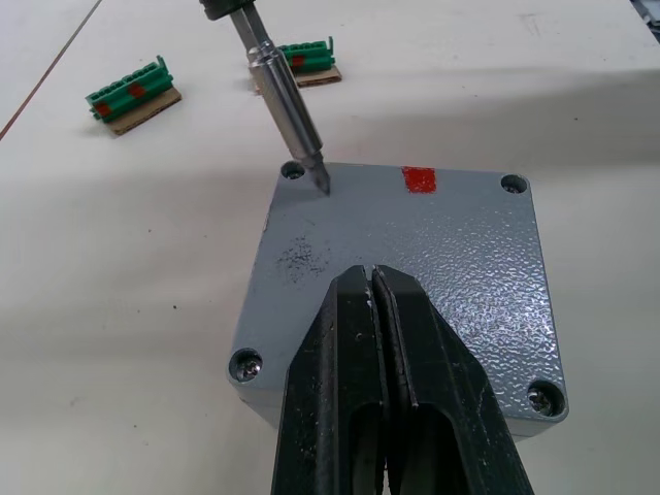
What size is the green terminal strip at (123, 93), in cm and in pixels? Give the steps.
Physical size: about 4.8 cm
Opposite edges: (92, 112), (167, 69)
Size in the image = sqrt((167 - 92)^2 + (112 - 69)^2) = 86 px
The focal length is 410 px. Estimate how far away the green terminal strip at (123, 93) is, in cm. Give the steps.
Distance from the camera = focal length * physical size / size in the image = 410 * 4.8 / 86 = 22.9 cm
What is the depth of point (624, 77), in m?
0.240
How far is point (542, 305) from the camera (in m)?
0.099
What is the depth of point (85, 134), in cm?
22.5
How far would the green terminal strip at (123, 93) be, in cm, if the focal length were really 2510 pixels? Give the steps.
Distance from the camera = focal length * physical size / size in the image = 2510 * 4.8 / 86 = 140.1 cm
